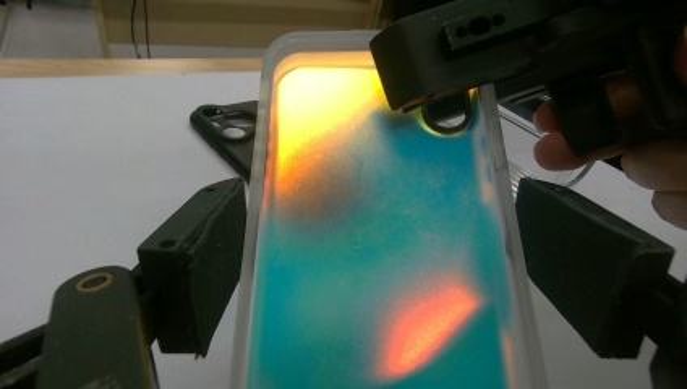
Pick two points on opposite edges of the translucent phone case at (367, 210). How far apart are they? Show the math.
Physical span ≈ 6.5 cm
Edge pixels: (250, 210), (512, 210)
Span in the image = 512 - 250 = 262 px
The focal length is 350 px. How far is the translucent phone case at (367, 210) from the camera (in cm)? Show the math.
Depth = focal length × physical span / span in the image = 350 × 6.5 / 262 = 8.7 cm
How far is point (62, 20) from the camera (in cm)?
138.2
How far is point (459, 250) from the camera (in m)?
0.08
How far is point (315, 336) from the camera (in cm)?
8.0
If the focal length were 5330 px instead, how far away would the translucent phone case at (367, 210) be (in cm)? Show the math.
Depth = focal length × physical span / span in the image = 5330 × 6.5 / 262 = 132.2 cm
